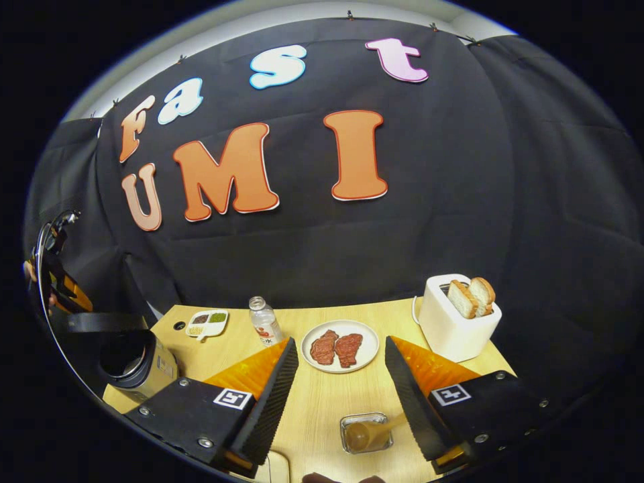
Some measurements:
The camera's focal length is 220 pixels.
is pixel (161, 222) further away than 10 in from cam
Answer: Yes.
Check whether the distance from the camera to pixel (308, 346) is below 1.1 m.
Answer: Yes.
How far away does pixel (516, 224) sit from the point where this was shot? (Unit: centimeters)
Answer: It's roughly 52.6 cm from the lens.
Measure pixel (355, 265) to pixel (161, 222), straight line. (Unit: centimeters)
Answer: 78.7 cm
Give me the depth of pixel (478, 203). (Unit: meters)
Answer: 0.573 m or so.
